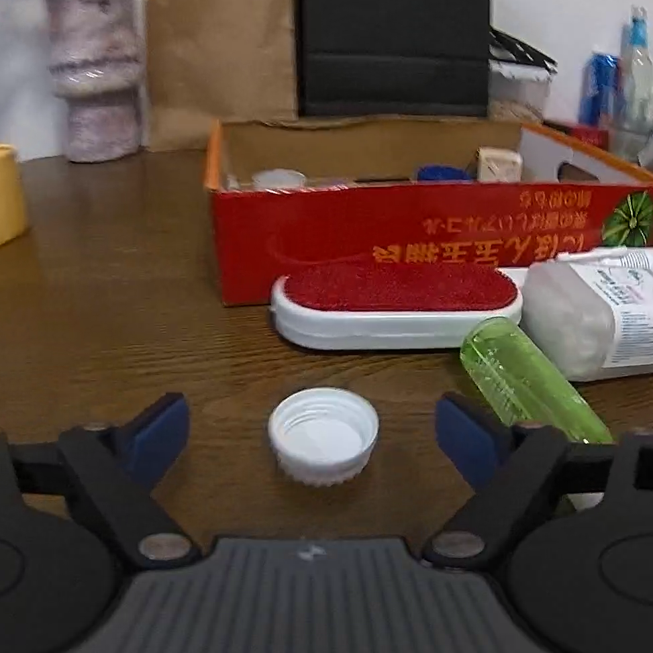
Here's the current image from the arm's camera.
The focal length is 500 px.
Query: Distance from the green bottle seen at <531, 380> to the black bag seen at <394, 24>?
Result: about 0.538m
Query: how wide the white cap is?
Result: about 0.041m
Query: Please estimate how far the white jar seen at <605, 316> lies from the white cap seen at <323, 437>.
Result: about 0.137m
Query: Range to the brown paper bag seen at <223, 51>?
Result: about 0.615m
Query: what depth is the red-and-white lint brush at
Result: about 0.244m
